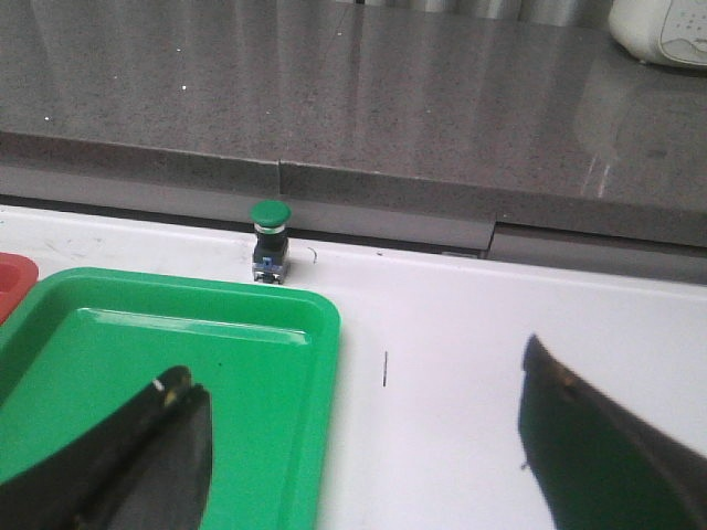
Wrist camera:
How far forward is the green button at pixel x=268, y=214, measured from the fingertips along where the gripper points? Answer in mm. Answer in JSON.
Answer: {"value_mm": 381}
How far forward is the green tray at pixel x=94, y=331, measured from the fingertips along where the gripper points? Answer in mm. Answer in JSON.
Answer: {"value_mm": 313}
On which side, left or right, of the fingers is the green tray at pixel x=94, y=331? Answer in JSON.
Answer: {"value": "left"}
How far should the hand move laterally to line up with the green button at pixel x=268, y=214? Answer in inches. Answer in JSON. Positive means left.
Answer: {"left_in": 3.2}
